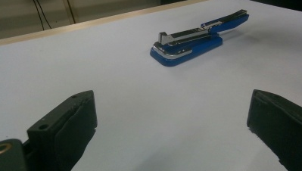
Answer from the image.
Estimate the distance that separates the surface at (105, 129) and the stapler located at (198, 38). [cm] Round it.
21 cm

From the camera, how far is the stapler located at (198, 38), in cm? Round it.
27 cm

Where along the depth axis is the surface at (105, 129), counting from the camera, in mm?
165 mm

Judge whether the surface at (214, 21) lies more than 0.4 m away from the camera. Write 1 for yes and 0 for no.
0

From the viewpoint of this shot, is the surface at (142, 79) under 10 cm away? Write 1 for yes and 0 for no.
0

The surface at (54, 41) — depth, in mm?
311 mm

